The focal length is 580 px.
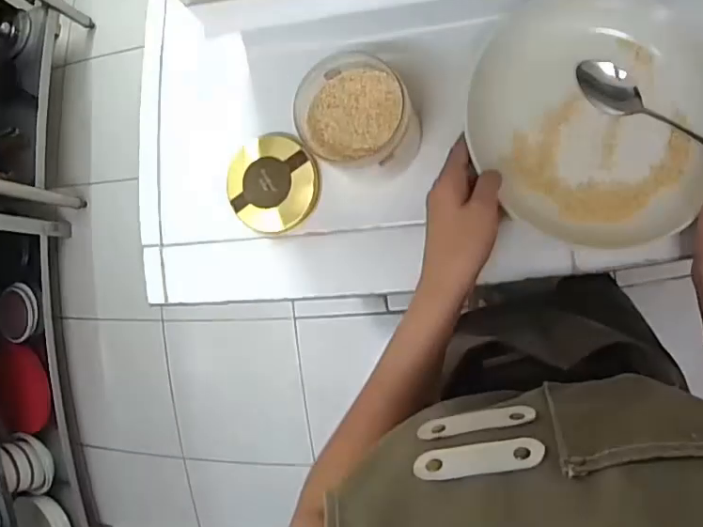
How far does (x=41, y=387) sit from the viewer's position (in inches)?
57.99

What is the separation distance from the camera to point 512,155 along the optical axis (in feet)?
1.550

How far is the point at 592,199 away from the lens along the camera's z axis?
1.505 ft

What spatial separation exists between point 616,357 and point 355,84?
0.315 metres

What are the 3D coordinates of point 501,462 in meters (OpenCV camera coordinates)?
(0.068, 0.099, 0.263)

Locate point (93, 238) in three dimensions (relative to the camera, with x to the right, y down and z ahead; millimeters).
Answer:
(-788, -42, 1633)

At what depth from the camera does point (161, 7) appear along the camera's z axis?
56.9cm

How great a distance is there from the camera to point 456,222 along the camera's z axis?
0.413m

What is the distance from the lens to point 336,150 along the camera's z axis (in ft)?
1.486

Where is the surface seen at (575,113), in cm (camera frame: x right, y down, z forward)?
(19.5, -12.9, 46.3)

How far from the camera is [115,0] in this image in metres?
1.600

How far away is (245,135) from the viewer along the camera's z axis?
52.8cm

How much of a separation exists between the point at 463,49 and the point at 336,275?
0.775ft

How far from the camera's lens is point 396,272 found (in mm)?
520
